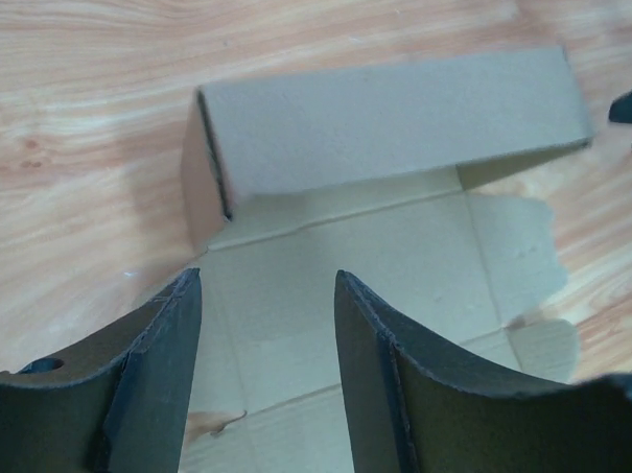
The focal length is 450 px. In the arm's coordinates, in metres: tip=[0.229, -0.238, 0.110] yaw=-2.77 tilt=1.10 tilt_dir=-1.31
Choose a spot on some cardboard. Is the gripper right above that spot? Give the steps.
Cardboard: at (338, 157)
Going straight down, the gripper lands at: (224, 293)
Error right in the image ≈ 0.028 m
Error up in the image ≈ 0.047 m
Image right, in the arm's axes = (cos(yaw), sin(yaw)) = (cos(-2.77), sin(-2.77)) = (-0.932, -0.363)
Image up, in the arm's axes = (-sin(yaw), cos(yaw)) = (0.363, -0.932)
Move = error right × image right + error up × image up = 0.028 × (-0.932, -0.363) + 0.047 × (0.363, -0.932) = (-0.009, -0.054) m
Goal = tip + move = (0.229, -0.238) + (-0.009, -0.054) = (0.220, -0.292) m
Length of the move = √((-0.009)² + (-0.054)²) = 0.055 m
Lined up (within 0.02 m)? 0.055 ≥ 0.02, so no
